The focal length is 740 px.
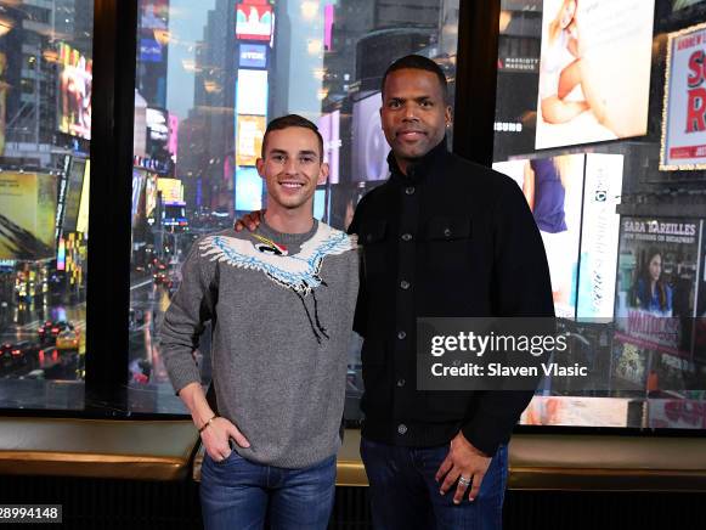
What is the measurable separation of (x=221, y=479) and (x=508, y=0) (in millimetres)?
2057

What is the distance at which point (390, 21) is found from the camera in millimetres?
2753

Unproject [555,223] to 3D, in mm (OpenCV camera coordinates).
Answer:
(765, -158, 2777)

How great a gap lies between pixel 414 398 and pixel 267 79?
5.47ft

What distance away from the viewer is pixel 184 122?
2.76 meters

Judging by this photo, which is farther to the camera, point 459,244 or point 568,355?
point 568,355

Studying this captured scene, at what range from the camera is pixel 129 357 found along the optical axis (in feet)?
9.33

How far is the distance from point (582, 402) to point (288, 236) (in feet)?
5.77

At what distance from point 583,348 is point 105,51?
6.90ft

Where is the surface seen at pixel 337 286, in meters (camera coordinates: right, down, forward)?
(-0.03, 0.04, 1.52)

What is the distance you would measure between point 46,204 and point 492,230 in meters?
1.95

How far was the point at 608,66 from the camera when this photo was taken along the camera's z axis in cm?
276

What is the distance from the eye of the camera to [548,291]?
1.44 metres

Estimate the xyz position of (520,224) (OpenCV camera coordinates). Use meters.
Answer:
(0.33, -0.08, 1.45)

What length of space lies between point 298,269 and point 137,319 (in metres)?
1.53

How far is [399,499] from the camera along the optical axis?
1.52 metres

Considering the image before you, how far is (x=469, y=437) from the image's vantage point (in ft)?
4.62

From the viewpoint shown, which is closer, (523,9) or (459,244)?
(459,244)

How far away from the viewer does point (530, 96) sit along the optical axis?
2.77 m

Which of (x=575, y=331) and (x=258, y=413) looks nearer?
(x=258, y=413)

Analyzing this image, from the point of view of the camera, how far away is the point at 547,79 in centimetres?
279
